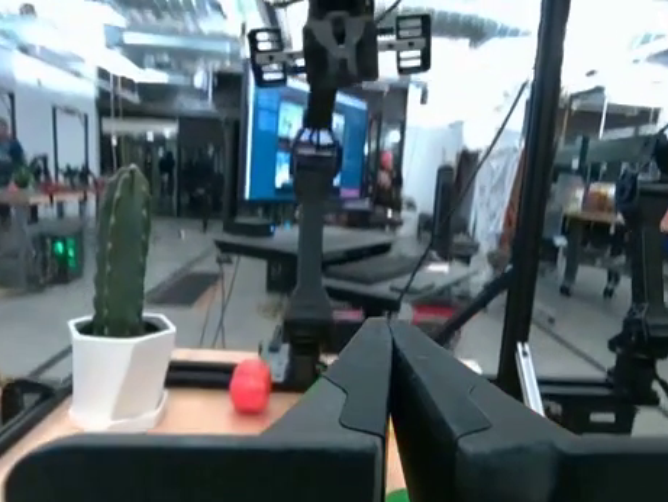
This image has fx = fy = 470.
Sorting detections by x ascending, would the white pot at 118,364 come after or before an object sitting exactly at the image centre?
Before.
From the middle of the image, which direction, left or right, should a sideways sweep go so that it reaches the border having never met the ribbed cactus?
Right.
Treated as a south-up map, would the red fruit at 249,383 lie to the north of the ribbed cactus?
Yes.
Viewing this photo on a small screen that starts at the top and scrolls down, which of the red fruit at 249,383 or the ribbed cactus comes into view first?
The ribbed cactus.
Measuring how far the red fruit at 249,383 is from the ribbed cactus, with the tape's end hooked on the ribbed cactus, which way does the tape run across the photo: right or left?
Right.
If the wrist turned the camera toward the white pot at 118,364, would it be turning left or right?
Left.
